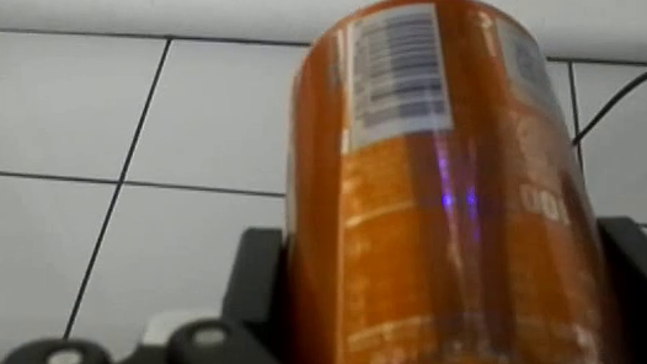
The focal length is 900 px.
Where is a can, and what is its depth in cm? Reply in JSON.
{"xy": [450, 293], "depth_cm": 12.6}
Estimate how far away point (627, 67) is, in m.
0.876
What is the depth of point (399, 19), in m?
0.171
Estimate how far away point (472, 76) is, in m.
0.157
